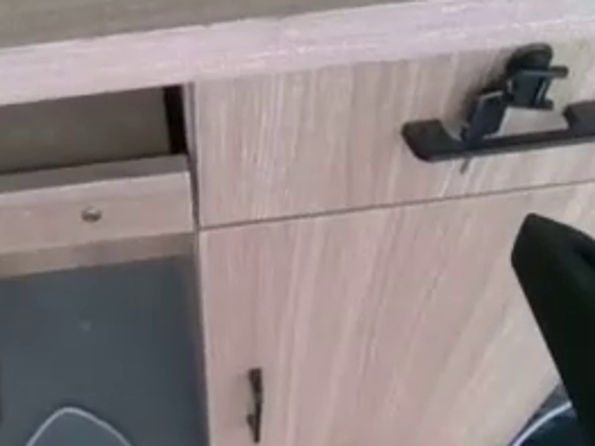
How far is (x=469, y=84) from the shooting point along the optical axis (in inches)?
15.18

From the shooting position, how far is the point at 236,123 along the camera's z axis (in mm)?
367

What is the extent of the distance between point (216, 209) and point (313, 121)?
78 mm

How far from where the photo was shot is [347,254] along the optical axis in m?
0.489

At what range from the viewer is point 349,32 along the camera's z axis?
1.083 ft

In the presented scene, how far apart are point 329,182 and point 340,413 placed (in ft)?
1.097

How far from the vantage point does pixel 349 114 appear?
0.384 meters

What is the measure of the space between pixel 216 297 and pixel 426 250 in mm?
141

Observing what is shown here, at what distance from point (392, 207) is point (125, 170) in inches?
6.44

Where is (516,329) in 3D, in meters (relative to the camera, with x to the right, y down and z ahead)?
(0.172, 0.087, 0.625)

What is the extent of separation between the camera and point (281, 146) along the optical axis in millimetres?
390

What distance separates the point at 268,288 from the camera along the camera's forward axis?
0.502 m

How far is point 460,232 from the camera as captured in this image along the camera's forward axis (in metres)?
0.493

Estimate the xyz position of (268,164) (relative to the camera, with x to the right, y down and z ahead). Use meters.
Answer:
(-0.017, -0.031, 0.399)

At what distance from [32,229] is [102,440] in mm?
588

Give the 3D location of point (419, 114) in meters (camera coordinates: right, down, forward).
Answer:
(0.059, -0.054, 0.394)

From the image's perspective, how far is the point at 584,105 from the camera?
0.414 meters

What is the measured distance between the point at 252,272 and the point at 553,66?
0.209 metres
